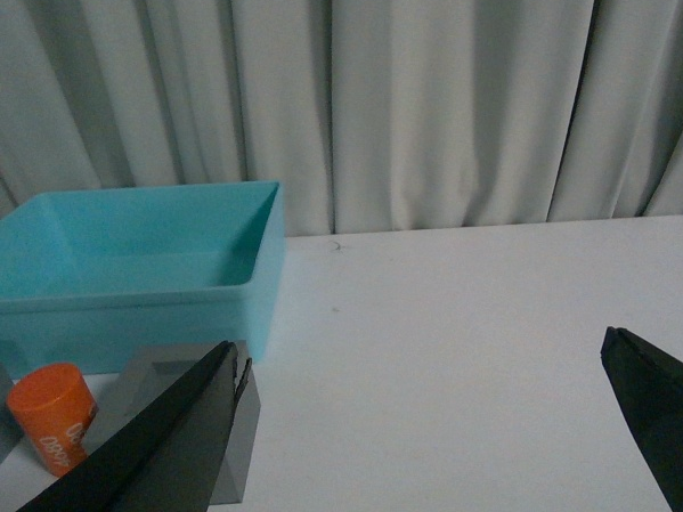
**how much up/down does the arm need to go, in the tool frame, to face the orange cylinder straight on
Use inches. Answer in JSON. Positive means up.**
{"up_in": -7.7}

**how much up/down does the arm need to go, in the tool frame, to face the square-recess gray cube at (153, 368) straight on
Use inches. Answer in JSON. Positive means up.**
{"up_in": -7.6}

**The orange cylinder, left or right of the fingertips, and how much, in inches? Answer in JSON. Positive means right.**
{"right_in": -9.3}

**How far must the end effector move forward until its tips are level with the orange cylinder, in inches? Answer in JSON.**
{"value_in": 5.8}

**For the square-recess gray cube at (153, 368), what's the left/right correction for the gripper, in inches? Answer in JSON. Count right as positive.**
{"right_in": -6.9}

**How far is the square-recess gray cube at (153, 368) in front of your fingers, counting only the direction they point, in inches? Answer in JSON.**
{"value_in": 7.2}

